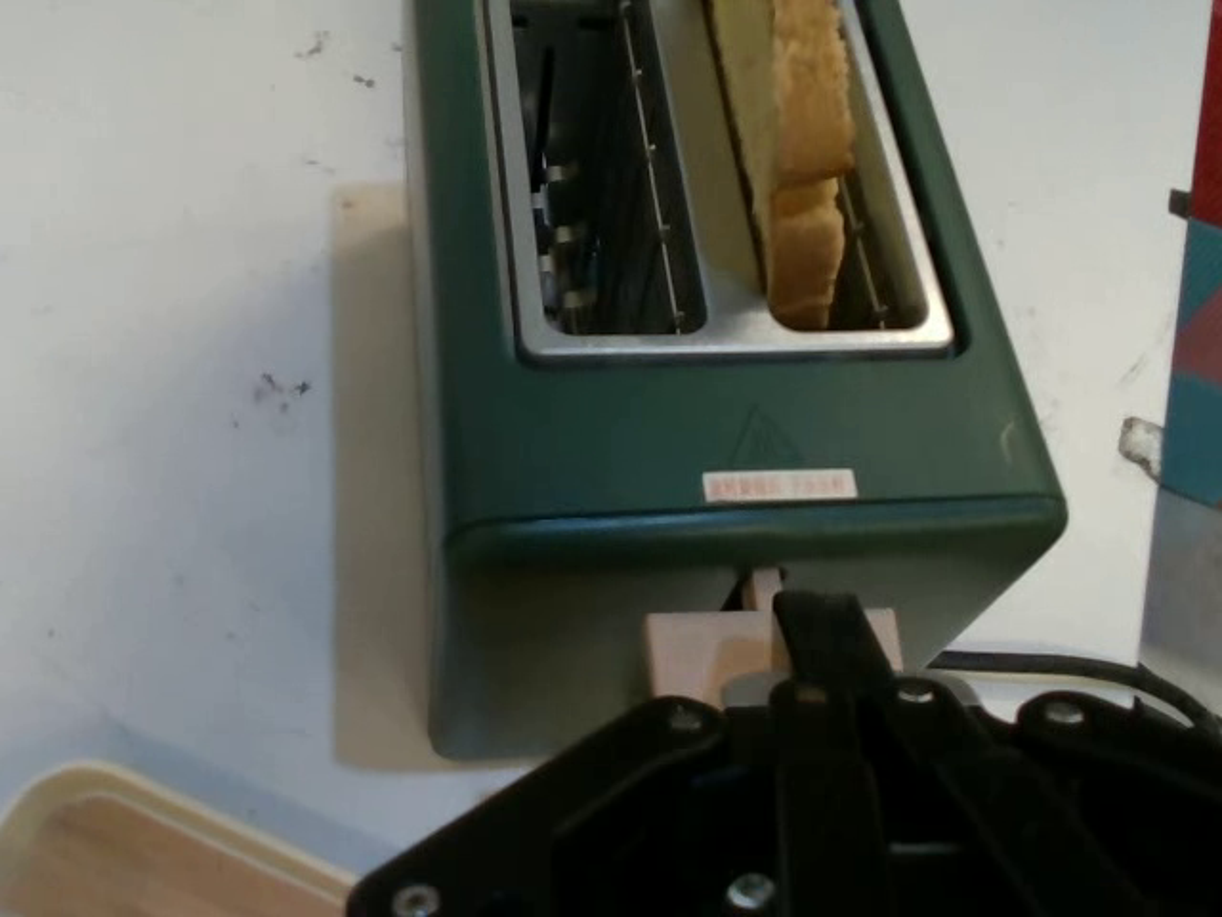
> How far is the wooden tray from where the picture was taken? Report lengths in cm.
Looks like 32.2cm.
